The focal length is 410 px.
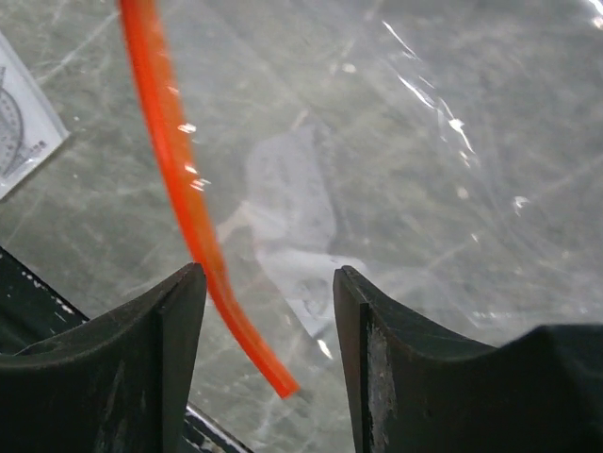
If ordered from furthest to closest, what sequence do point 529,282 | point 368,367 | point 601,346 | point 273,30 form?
1. point 273,30
2. point 529,282
3. point 368,367
4. point 601,346

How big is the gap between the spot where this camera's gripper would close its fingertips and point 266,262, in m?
0.13

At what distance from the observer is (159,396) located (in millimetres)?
93

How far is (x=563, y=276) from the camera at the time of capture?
0.26 metres

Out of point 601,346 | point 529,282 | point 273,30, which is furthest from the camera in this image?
point 273,30

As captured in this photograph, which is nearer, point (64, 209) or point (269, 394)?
point (269, 394)

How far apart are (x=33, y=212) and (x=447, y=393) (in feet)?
1.12

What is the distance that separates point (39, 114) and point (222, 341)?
0.23m

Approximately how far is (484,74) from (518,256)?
119 mm

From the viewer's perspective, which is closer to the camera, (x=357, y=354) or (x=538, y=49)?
(x=357, y=354)

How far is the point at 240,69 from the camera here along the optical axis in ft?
0.95

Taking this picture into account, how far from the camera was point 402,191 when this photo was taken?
0.27 m

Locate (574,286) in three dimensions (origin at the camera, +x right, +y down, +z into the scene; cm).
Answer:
(16.7, 3.7, 25.7)

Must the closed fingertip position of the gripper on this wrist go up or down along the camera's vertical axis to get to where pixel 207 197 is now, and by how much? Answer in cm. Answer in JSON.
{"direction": "up", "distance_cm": 3.8}

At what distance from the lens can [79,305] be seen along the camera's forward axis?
0.977ft

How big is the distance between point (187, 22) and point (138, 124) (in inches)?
3.28

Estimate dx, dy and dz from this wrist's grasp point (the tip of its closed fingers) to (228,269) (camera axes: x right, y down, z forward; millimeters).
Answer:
(-39, 12, 136)

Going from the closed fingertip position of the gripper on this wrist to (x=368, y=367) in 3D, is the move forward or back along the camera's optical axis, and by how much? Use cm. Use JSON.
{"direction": "back", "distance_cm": 6.2}

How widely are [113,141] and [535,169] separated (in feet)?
0.96

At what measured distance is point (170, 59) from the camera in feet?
0.97

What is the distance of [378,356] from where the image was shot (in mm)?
80

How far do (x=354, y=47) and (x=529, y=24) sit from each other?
0.364ft

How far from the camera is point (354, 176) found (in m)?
0.28

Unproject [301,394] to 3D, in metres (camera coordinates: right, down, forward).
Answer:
(0.000, 0.113, 0.275)

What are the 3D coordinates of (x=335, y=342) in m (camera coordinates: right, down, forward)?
(0.022, 0.077, 0.273)

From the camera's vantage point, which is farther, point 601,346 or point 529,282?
point 529,282

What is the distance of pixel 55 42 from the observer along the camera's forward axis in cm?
30.9
